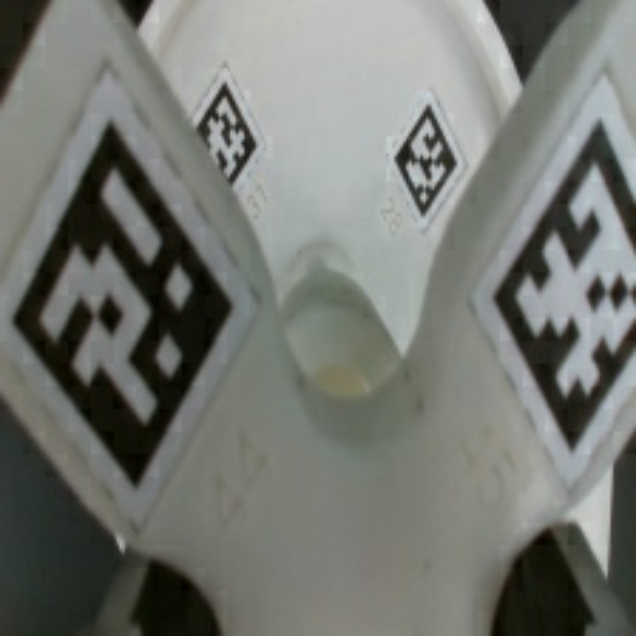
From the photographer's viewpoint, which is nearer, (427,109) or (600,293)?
(600,293)

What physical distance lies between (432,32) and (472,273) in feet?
0.488

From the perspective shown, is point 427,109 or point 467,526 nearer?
point 467,526

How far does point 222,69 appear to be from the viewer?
19.1 cm

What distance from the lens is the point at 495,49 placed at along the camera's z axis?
0.604 feet

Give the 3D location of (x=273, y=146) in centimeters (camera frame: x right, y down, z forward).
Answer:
(-2.1, -4.1, 19.5)

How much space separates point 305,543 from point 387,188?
0.145 metres

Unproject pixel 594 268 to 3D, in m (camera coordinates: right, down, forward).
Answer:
(0.038, -0.003, 0.062)

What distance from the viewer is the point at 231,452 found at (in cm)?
6.4

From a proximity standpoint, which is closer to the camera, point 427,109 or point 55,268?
point 55,268

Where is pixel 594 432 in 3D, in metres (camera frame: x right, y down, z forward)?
(0.040, 0.010, 0.067)

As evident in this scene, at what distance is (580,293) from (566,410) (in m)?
0.010

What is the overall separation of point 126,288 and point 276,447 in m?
0.023

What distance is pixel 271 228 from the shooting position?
0.199 metres

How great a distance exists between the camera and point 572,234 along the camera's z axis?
0.201 ft

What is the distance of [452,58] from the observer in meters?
0.194

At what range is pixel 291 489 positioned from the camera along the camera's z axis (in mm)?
66

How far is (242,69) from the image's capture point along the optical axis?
0.191 m

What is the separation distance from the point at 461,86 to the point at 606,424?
5.75 inches

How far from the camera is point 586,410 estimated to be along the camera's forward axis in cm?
6.6

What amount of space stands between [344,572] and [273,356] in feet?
0.076
